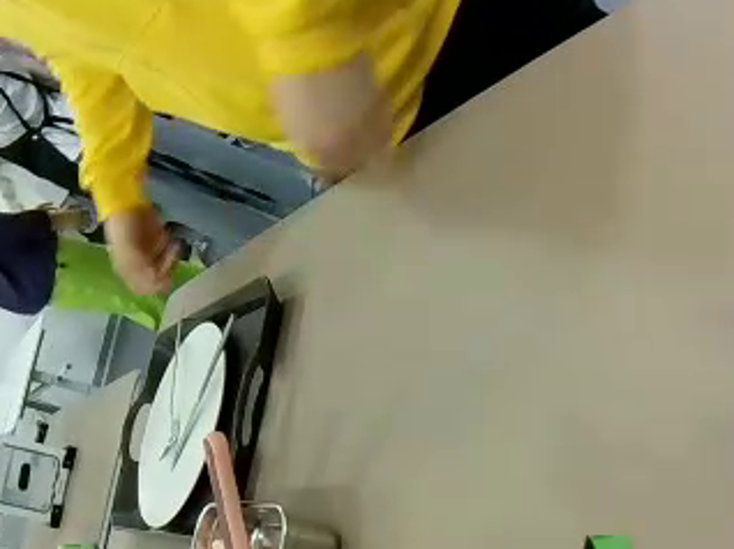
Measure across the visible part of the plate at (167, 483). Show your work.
True span ≈ 25.8 cm
Opposite edges: (152, 528), (208, 323)
Apparent span = √((208 − 152)² + (528 − 323)²) = 213 px
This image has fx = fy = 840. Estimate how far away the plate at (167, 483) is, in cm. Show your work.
Distance from the camera = focal length × true span ÷ apparent span = 840 × 25.8 ÷ 213 = 101.7 cm
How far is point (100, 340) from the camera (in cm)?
386.0
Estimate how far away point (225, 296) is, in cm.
99.5
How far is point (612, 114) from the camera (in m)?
0.52
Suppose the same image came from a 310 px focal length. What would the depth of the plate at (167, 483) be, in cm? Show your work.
Distance from the camera = focal length × true span ÷ apparent span = 310 × 25.8 ÷ 213 = 37.5 cm
